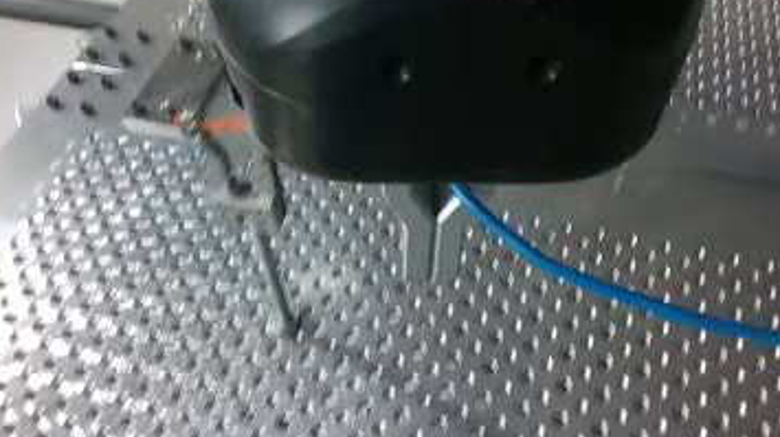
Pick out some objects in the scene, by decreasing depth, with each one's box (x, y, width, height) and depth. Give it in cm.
metal clamp fixture: [125, 37, 178, 299], 51.6 cm
thin metal rod: [246, 217, 53, 119], 32.4 cm

